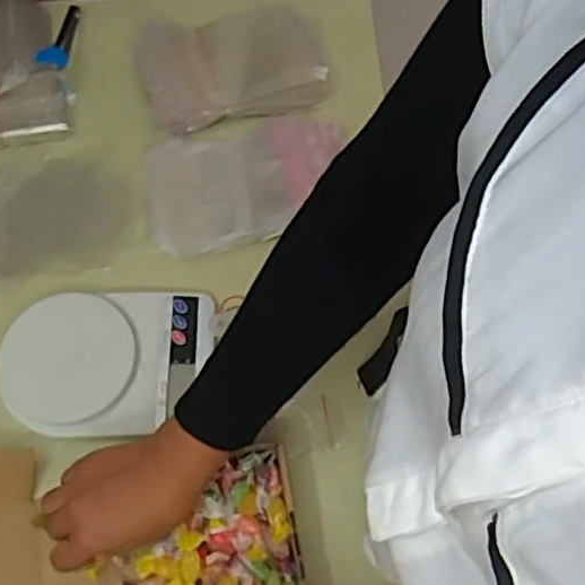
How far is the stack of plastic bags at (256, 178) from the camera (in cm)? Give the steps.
Endpoints: (145, 180), (344, 141)
Actual size ≈ 19.3 cm
Size in the image = √((344 − 145)² + (180 − 141)²) = 203 px
Focal length ≈ 750 px
Depth = focal length × actual size ÷ size in the image = 750 × 19.3 ÷ 203 = 71.3 cm
